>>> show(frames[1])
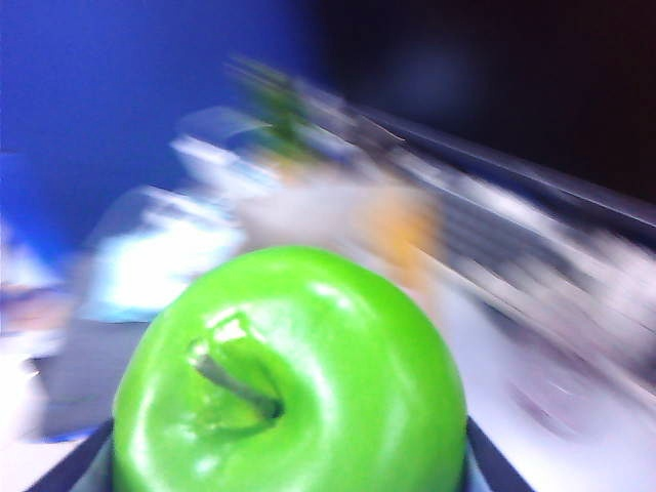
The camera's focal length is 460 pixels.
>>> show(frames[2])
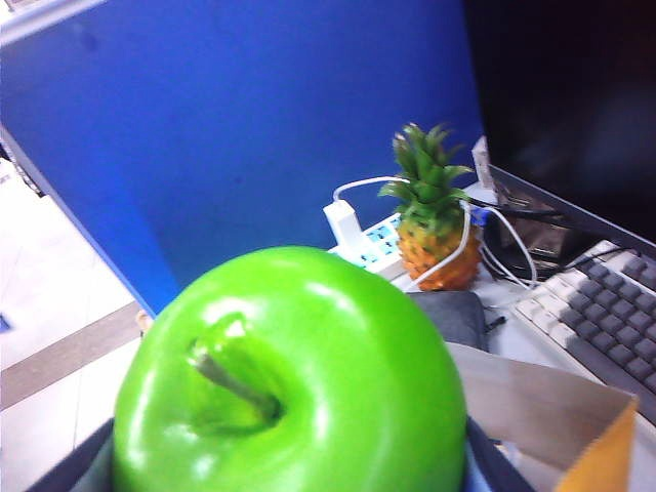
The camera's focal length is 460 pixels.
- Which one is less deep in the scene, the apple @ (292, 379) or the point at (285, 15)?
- The apple @ (292, 379).
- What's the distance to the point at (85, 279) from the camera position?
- 101.8 inches.
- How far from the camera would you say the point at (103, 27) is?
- 19.7 inches.
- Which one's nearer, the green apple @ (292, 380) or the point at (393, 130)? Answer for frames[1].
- The green apple @ (292, 380).
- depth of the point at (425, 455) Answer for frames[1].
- 3.1 inches.
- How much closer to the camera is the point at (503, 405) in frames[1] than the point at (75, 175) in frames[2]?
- 3.4 inches.
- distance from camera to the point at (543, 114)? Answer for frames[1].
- 15.4 inches.
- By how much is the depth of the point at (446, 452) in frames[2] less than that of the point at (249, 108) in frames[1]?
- 28.5 inches.
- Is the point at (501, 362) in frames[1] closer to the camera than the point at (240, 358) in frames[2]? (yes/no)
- No.
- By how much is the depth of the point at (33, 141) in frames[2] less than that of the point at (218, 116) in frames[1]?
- 9.9 inches.
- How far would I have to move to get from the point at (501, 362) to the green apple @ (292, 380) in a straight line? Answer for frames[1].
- 18.7 inches.
